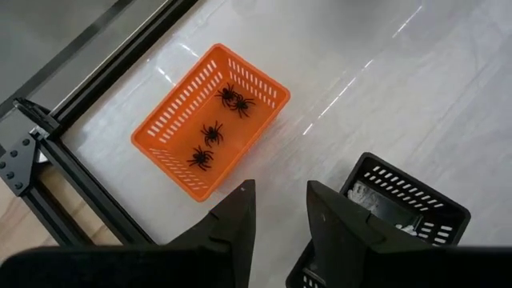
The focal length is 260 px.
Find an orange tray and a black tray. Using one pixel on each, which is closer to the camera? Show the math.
Orange tray: at (178, 120), depth: about 32.5 cm
Black tray: at (416, 201), depth: about 27.4 cm
Depths: 27.4 < 32.5
Answer: black tray
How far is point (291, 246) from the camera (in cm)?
29.8
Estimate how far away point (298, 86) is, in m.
0.342
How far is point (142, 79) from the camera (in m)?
0.368
